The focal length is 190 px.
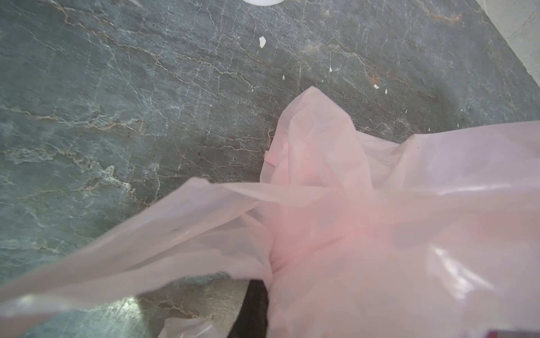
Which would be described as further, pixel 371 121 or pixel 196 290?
pixel 371 121

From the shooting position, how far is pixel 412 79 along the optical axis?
0.739 feet

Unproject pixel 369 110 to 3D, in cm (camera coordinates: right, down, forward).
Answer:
(10.4, -4.9, 19.7)

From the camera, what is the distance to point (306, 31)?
0.602 feet

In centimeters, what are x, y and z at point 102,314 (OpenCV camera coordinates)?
(-9.7, 8.4, 11.0)

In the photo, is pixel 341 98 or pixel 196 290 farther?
pixel 341 98

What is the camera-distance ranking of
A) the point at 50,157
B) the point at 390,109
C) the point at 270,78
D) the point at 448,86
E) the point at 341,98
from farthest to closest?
1. the point at 448,86
2. the point at 390,109
3. the point at 341,98
4. the point at 270,78
5. the point at 50,157

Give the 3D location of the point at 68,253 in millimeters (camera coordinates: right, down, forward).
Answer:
(-116, 50, 108)

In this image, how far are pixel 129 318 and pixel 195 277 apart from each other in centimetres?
4.0

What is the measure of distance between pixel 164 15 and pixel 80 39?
0.057 meters

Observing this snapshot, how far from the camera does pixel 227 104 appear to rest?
5.89 inches

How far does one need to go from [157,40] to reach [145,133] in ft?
0.216

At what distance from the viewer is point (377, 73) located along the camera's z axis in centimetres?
20.7

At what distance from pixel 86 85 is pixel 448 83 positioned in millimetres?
379

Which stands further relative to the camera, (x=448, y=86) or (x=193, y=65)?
(x=448, y=86)

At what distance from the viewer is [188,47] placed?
5.73 inches

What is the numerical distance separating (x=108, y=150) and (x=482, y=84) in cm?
45.4

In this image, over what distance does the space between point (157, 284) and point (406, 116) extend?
27.3 cm

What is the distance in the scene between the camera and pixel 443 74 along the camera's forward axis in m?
0.248

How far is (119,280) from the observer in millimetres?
114

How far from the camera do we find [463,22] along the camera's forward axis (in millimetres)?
281

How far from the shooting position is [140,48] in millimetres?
135

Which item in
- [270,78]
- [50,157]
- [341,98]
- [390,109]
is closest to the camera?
[50,157]
